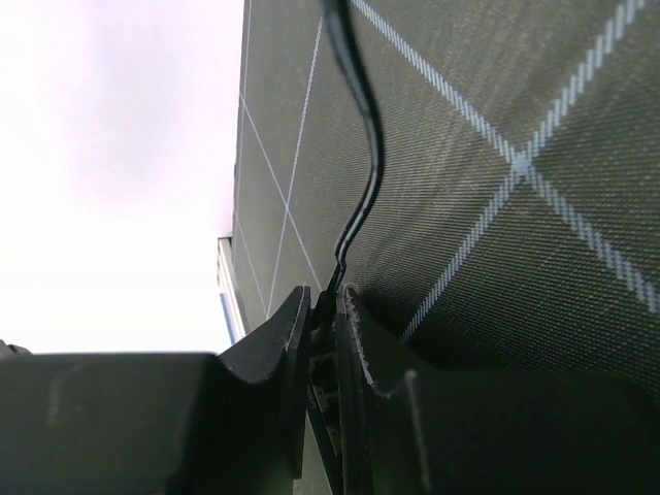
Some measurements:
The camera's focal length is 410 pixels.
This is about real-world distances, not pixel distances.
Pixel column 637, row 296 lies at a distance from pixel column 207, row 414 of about 2.3 inches.
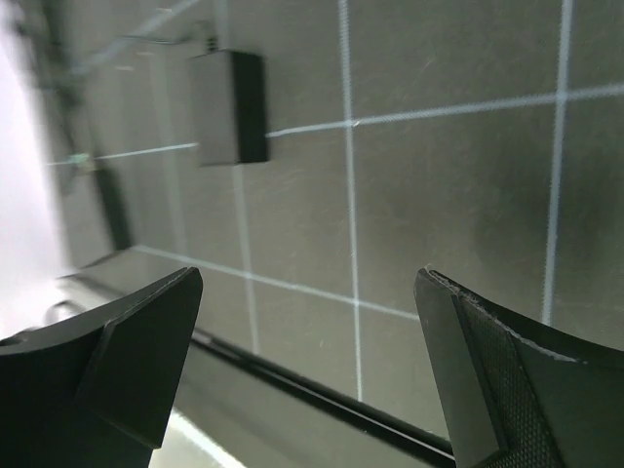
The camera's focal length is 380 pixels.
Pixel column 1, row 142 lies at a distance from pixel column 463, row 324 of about 30.8 inches.
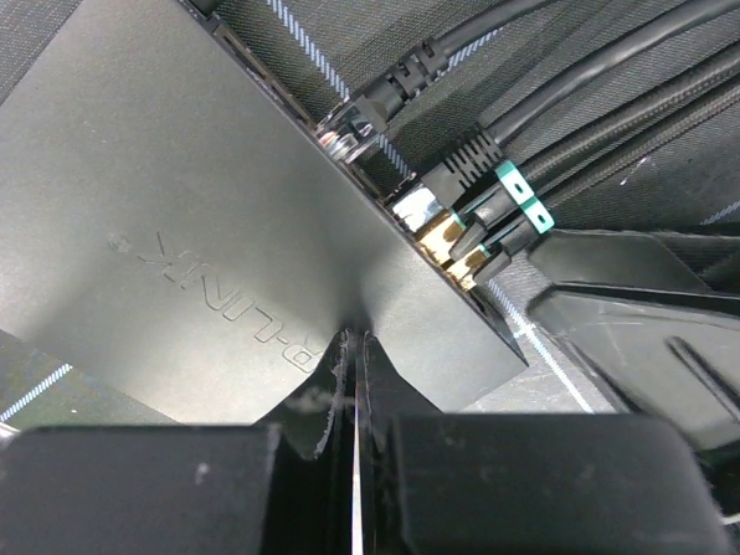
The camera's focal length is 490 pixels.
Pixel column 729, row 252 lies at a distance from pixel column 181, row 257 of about 6.3 inches.
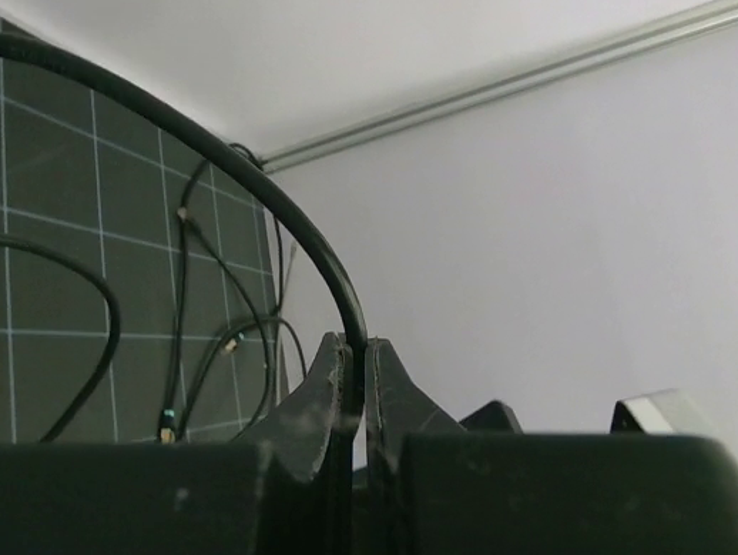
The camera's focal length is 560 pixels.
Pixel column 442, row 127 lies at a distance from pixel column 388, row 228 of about 7.1 inches.
